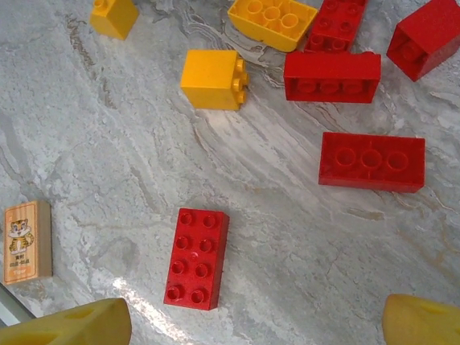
- Please say distance from gripper finger tip until the red brick at column 341, row 20. In cm, please.
- ~22.4 cm
- How far do I shift left or right to line up with the yellow brick at column 273, row 18 (cm)?
- Right by 1.5 cm
- Advance the TCP 10 cm along its approach direction: would it remain short of the yellow brick at column 273, row 18?
- Yes
- Which vertical adjustment, up or down in the camera picture, aims the jaws straight at the yellow brick at column 273, row 18?
- Up
